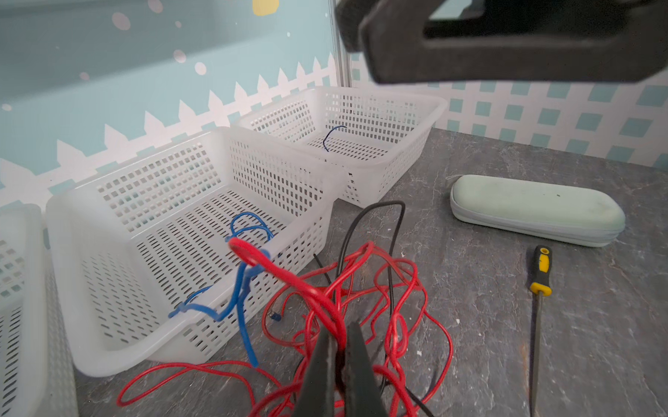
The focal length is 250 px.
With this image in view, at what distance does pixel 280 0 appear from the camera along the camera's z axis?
1.770ft

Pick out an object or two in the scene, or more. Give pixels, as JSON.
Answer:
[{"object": "blue cable", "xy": [241, 291]}]

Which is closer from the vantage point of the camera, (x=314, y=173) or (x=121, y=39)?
(x=314, y=173)

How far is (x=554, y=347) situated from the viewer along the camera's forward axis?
230 mm

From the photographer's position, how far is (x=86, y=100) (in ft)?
1.24

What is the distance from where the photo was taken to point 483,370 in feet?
0.74

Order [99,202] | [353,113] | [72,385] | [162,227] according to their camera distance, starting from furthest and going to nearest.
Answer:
[353,113] → [162,227] → [99,202] → [72,385]

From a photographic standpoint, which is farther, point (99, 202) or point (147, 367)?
point (99, 202)

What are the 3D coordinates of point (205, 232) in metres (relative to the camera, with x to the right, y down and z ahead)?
(-0.205, 0.035, 0.402)

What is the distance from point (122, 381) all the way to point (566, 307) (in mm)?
454

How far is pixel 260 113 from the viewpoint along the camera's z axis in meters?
0.52

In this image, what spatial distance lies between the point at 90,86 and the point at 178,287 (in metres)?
0.32

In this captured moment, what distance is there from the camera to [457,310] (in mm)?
267

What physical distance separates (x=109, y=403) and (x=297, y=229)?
0.23 metres

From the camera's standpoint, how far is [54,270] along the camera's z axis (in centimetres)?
23.1

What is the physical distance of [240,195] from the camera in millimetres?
469

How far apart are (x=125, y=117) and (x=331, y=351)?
0.52 meters

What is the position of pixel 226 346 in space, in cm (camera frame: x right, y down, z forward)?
(-11.4, 13.6, 27.1)
